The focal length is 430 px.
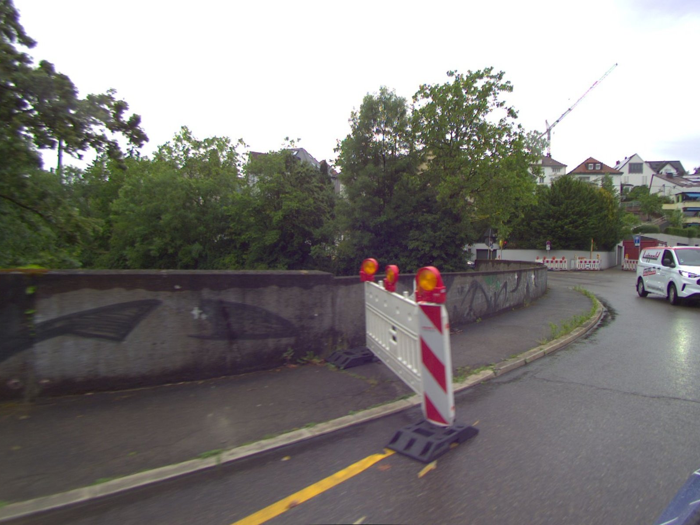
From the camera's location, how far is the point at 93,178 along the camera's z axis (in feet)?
167

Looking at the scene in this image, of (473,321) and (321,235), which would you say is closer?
(473,321)

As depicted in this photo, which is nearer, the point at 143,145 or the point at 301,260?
the point at 143,145

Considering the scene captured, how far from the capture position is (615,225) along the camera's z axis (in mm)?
43605

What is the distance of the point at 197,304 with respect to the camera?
16.2 feet

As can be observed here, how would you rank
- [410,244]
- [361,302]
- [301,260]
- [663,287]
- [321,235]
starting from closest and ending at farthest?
[361,302] → [663,287] → [410,244] → [321,235] → [301,260]

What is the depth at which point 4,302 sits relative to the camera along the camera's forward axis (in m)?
4.19

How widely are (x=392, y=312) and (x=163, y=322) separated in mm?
2523

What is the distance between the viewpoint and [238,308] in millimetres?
5148

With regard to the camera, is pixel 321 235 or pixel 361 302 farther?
pixel 321 235

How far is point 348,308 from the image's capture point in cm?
613

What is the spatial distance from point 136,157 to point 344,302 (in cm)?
5331

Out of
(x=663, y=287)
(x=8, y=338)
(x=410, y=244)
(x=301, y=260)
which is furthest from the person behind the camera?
(x=301, y=260)

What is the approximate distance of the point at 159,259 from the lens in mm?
45443

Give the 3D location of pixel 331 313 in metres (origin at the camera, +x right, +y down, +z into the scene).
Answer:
(-0.24, 0.67, 5.86)

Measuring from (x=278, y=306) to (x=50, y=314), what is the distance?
231cm

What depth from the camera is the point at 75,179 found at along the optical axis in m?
47.4

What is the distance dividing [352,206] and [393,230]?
362cm

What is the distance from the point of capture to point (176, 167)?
48.9 meters

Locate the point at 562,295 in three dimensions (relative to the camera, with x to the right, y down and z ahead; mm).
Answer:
(7462, 1117, 15093)

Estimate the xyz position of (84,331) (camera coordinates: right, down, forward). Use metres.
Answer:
(-2.65, 0.66, 4.41)

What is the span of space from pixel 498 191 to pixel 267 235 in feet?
60.6

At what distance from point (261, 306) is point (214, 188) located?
38.8m
